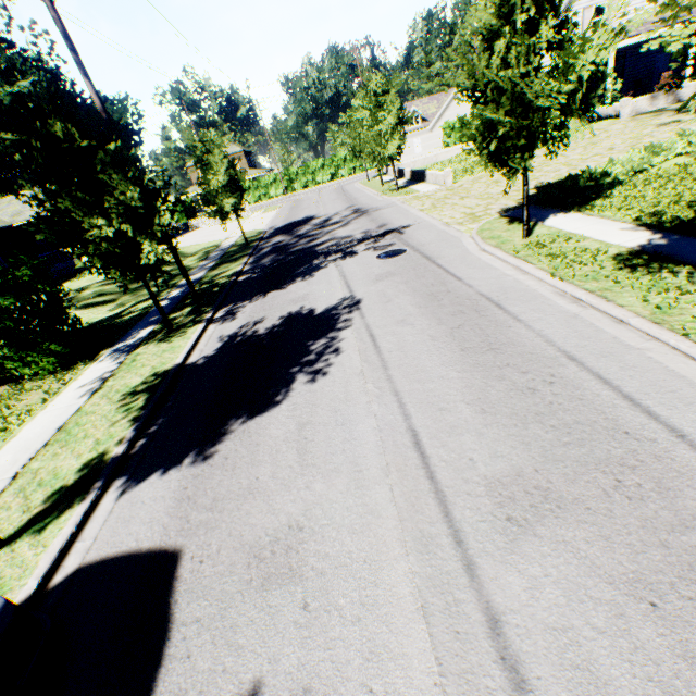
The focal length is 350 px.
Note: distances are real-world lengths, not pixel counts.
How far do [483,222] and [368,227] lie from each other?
6.33 m

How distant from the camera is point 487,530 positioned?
3469 millimetres

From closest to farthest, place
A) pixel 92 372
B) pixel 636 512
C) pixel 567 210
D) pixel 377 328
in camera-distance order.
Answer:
pixel 636 512 → pixel 377 328 → pixel 92 372 → pixel 567 210

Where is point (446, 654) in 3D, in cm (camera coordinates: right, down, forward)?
(78, 241, 274)

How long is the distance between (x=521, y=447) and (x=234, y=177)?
812 inches

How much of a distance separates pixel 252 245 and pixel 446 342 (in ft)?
57.6

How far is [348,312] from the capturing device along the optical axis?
29.5ft

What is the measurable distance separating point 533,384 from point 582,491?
1.79m

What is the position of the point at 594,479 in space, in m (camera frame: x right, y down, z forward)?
(2.58, 1.37, 3.64)

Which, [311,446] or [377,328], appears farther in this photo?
[377,328]

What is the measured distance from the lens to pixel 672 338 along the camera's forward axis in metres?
4.98

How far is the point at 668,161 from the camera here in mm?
11820

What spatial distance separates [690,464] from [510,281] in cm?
543

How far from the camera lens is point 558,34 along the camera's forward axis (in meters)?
8.05

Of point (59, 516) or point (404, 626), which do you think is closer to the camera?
point (404, 626)

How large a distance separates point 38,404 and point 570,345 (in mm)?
12158

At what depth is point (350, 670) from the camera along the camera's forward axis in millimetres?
2807

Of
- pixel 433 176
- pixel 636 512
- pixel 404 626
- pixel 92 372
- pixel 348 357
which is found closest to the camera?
pixel 404 626

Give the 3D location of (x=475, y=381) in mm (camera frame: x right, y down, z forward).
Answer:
(1995, 518, 5434)

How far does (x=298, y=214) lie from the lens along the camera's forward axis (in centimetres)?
2894

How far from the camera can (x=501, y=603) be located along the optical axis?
2934mm

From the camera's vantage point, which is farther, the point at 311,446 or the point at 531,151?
the point at 531,151

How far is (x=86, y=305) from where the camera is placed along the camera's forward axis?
53.8 feet
